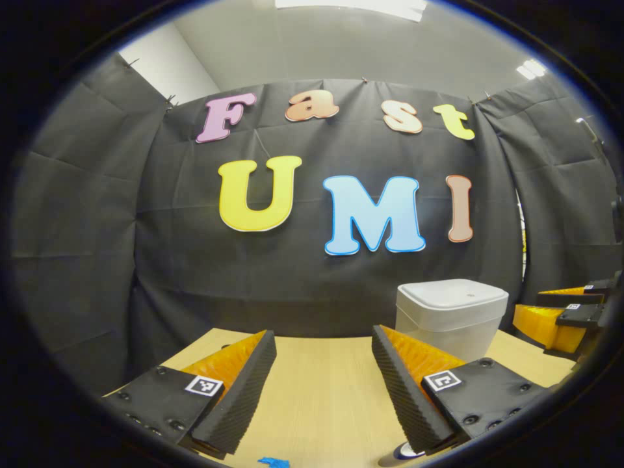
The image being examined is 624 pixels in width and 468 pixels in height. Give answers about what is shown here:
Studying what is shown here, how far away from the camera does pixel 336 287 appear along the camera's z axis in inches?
29.73

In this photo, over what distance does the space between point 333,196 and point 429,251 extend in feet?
1.536

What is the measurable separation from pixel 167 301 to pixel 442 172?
145.8cm

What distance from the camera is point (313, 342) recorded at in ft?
2.225

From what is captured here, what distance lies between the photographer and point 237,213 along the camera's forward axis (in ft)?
2.571

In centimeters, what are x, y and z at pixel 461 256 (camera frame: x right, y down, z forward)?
(66.6, 10.8, 74.9)

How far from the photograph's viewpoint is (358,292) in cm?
75.0

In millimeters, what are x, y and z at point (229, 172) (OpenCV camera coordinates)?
(-350, -296, 796)

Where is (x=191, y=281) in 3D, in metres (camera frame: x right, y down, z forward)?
(-0.525, 0.230, 0.774)

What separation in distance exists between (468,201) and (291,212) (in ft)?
2.646

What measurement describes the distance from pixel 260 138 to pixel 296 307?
32.44 inches

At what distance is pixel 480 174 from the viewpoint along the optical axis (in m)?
0.773

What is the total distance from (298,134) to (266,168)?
0.731 feet

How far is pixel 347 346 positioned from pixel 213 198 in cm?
84.3

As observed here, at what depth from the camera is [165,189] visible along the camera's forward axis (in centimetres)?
81.2

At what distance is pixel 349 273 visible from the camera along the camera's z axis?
0.757 meters

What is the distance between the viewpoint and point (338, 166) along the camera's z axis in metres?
0.789

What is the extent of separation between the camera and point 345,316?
2.449 ft
